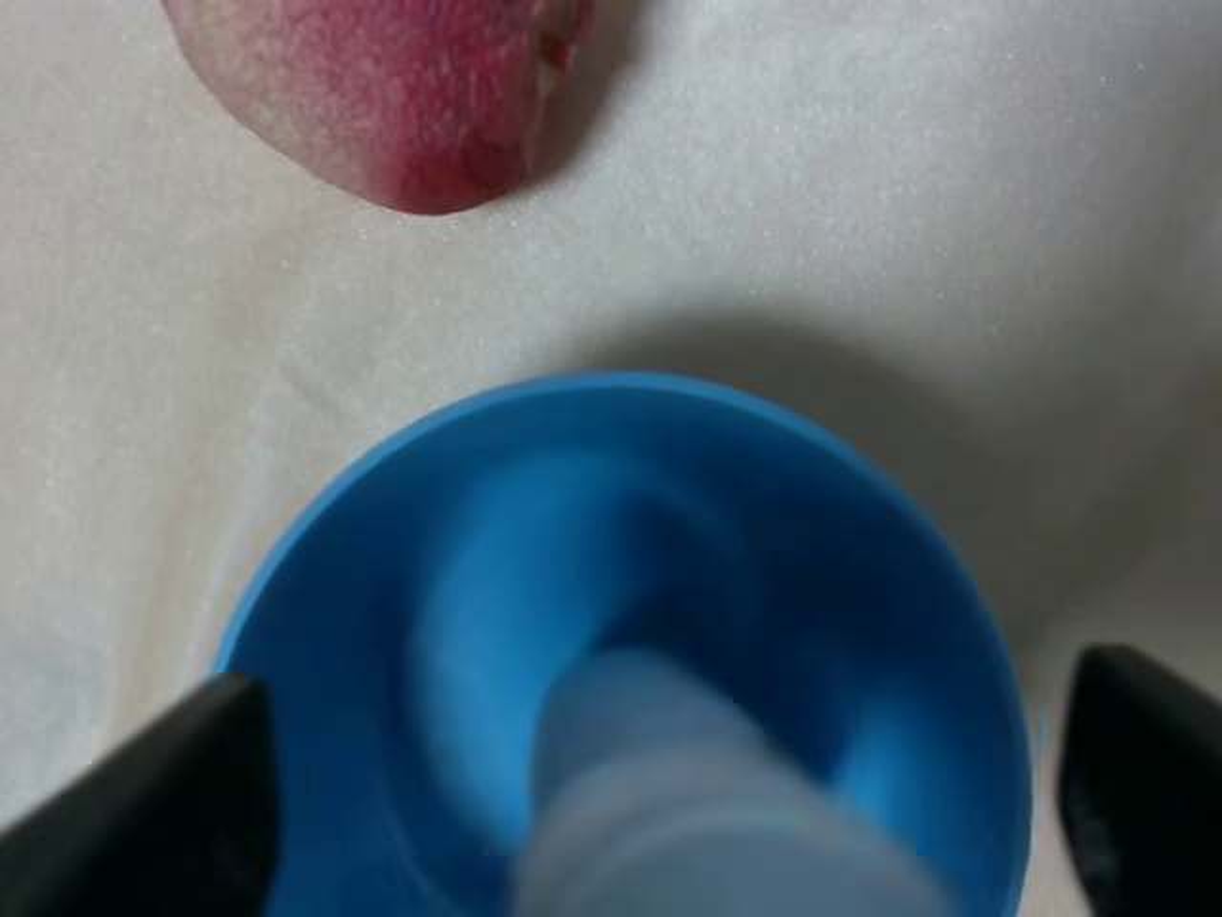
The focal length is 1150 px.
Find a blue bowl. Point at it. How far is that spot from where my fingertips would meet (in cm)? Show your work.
Where the fingertips would meet: at (653, 747), depth ~ 12.4 cm
Blue bowl: at (554, 520), depth ~ 20.2 cm
Forward = object depth - fingertip depth = 20.2 - 12.4 = 7.8 cm
Right of the fingertips ~ -1.5 cm
Down from the fingertips ~ -2.0 cm
Straight-line distance = sqrt(forward**2 + right**2 + down**2) = sqrt(7.8**2 + (-1.5)**2 + (-2.0)**2) = 8.2 cm
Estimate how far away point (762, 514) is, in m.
0.193
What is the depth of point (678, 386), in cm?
16.0
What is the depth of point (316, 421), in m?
0.209
